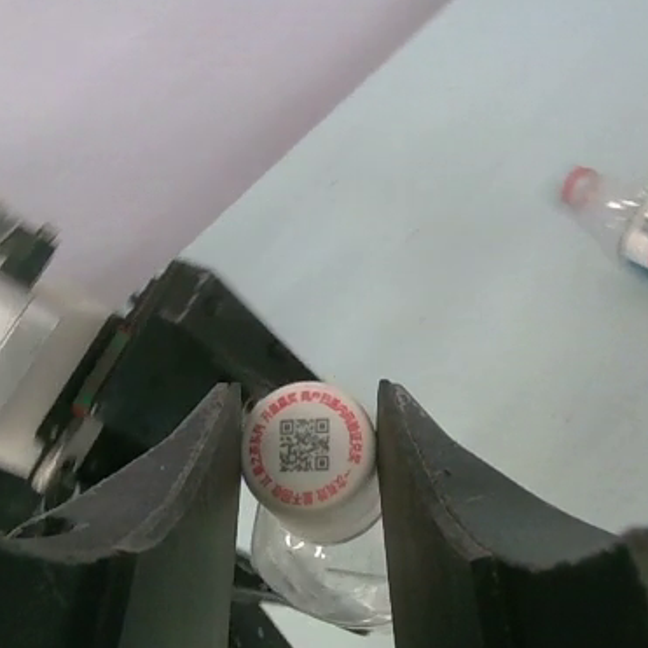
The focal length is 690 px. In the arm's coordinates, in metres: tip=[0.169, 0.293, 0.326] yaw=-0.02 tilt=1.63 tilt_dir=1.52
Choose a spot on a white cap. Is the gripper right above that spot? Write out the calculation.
White cap: pixel (310, 446)
Going straight down, the gripper lands at: (309, 400)
Gap right in the image ≈ 0.001 m
Gap up in the image ≈ -0.014 m
Image right, in the arm's axes = (cos(yaw), sin(yaw)) = (cos(-0.02), sin(-0.02)) = (1.000, -0.020)
Image up, in the arm's axes = (-sin(yaw), cos(yaw)) = (0.020, 1.000)
Move = gap right · image right + gap up · image up = 0.001 · (1.000, -0.020) + (-0.014) · (0.020, 1.000) = (0.001, -0.014) m
New position = tip + move = (0.169, 0.293) + (0.001, -0.014) = (0.170, 0.279) m
Length of the move = √(0.001² + (-0.014)²) = 0.014 m
Lined up (within 0.02 m)? 0.014 < 0.02, so yes
